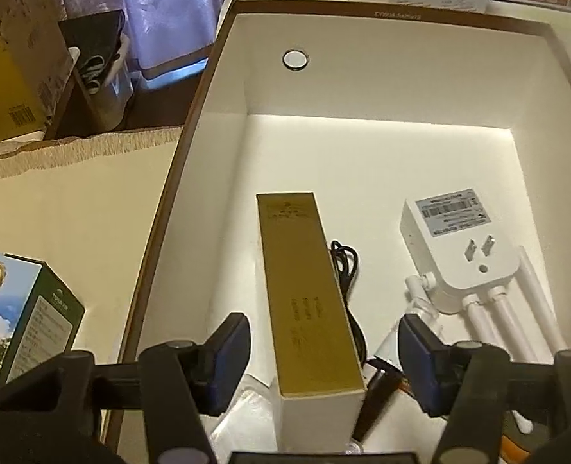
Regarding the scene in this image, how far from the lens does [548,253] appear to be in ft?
1.02

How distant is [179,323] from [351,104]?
0.793 ft

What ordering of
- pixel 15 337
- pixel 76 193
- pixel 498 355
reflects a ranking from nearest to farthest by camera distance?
pixel 498 355 → pixel 15 337 → pixel 76 193

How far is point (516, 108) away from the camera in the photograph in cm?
36.9

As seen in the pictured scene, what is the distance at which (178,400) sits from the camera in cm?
8.2

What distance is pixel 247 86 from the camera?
38.7cm

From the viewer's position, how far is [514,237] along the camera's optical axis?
0.33 metres

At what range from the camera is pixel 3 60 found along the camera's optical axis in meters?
0.78

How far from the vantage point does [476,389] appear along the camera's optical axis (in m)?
0.08

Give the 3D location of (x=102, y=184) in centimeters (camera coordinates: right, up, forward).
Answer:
(-30.8, 7.7, 76.2)

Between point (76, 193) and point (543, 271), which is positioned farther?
point (76, 193)

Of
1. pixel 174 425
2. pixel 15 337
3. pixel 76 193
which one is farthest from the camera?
pixel 76 193

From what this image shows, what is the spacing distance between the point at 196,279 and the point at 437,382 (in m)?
0.20

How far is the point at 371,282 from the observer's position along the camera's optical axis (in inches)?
12.62

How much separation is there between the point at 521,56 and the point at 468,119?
8.2 cm

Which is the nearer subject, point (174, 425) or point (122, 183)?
point (174, 425)

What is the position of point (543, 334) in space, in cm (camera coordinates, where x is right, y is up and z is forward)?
(17.3, -7.2, 28.6)

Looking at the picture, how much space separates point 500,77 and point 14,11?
901 mm

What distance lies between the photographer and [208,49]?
1603 millimetres

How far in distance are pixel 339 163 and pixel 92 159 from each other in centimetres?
57.0

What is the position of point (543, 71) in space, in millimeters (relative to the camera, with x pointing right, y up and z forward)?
(197, 122, 315)

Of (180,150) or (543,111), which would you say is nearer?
(180,150)

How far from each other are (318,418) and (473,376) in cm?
12.8
